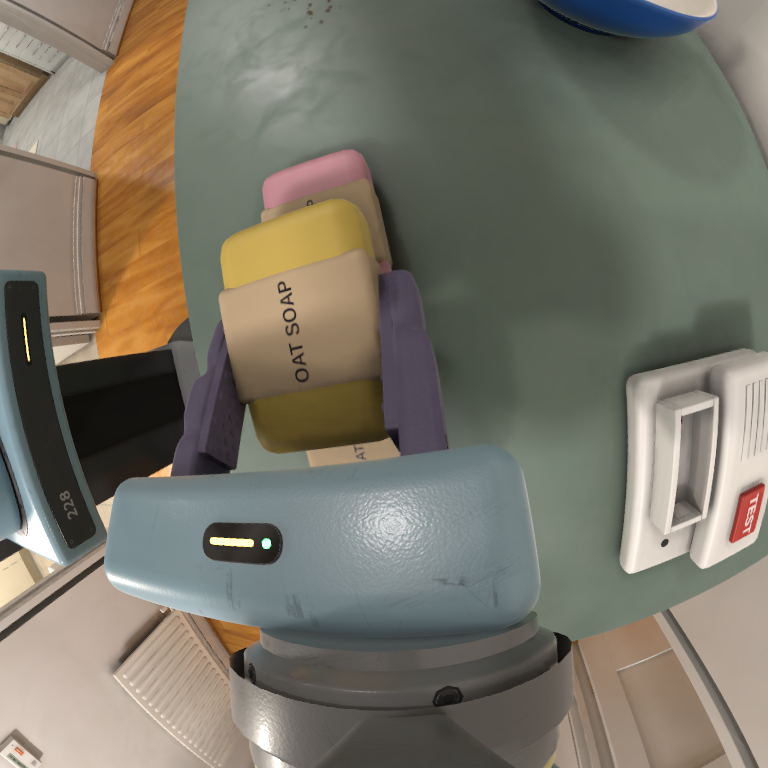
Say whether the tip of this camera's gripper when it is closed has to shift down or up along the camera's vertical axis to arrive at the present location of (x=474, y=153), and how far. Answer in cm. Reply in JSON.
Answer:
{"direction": "up", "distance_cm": 8.5}

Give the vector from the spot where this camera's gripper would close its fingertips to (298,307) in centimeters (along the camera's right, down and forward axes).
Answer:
(-2.5, 0.8, -1.5)

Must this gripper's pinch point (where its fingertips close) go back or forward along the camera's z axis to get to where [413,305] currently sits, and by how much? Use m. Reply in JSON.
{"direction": "back", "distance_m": 0.017}

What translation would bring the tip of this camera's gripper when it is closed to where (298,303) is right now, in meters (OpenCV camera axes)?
(-0.025, 0.007, -0.015)

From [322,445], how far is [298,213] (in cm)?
7.4

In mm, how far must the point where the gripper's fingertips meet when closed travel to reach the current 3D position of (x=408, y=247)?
57

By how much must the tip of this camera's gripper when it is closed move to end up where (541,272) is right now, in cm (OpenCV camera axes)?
(7.7, -2.3, 3.5)

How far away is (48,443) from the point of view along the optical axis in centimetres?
23.8

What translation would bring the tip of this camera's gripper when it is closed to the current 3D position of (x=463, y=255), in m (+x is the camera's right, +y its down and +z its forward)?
(0.039, -0.030, 0.040)

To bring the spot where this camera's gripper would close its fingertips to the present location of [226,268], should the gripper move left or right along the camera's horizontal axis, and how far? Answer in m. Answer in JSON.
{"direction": "left", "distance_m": 0.052}

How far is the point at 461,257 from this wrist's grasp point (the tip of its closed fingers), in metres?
0.062

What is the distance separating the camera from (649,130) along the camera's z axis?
121mm

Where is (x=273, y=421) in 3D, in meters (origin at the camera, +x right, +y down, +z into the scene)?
(-0.036, 0.012, 0.108)

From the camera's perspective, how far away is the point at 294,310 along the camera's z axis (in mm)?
100

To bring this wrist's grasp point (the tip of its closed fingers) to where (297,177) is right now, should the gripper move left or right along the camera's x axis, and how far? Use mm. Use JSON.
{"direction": "left", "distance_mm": 38}

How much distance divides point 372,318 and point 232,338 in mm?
47

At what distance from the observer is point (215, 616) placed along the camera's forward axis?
0.053m

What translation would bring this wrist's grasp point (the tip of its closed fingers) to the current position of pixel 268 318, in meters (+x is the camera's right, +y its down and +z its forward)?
(-0.035, 0.011, -0.013)

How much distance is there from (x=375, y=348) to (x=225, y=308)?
0.171 ft

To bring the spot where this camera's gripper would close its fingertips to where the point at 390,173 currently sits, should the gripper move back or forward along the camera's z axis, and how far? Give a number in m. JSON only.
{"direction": "forward", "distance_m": 0.038}
